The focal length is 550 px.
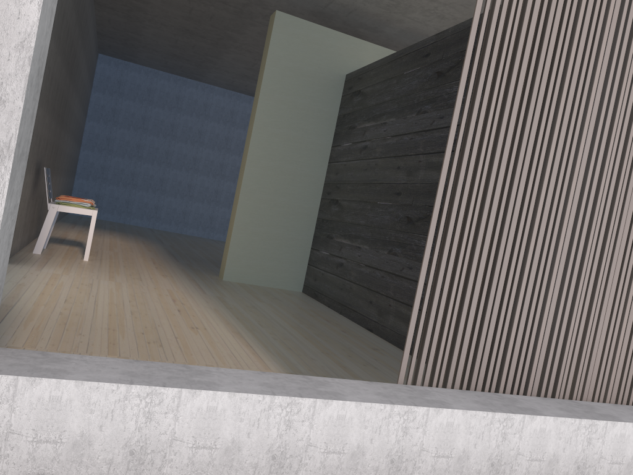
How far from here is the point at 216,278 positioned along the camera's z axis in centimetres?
507

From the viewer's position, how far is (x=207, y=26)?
669 cm

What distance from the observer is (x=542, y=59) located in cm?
175

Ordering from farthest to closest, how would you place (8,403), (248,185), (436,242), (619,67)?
(248,185) → (619,67) → (436,242) → (8,403)

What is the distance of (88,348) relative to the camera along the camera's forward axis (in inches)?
88.3

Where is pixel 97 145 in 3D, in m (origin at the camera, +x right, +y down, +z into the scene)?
(-3.75, -1.59, 9.41)

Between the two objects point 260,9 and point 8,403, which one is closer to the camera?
point 8,403

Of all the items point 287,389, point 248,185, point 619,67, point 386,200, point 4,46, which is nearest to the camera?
point 4,46

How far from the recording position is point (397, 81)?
13.9 ft

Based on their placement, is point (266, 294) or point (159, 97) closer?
point (266, 294)

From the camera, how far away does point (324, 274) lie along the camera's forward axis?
4.89 meters

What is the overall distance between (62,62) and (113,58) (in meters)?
4.99

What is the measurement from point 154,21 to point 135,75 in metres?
2.82

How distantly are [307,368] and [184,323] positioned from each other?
2.65ft

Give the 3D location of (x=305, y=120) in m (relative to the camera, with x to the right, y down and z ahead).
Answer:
(-0.11, -1.11, 5.18)

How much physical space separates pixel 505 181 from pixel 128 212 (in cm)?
886

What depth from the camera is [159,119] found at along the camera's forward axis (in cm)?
972

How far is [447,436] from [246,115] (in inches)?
368

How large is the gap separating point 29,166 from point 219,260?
2.92m

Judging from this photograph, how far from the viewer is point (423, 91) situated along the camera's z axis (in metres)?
3.84

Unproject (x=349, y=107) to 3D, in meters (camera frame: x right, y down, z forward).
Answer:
(0.31, -1.20, 5.06)

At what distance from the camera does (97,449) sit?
1189mm

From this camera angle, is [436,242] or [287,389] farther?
[436,242]
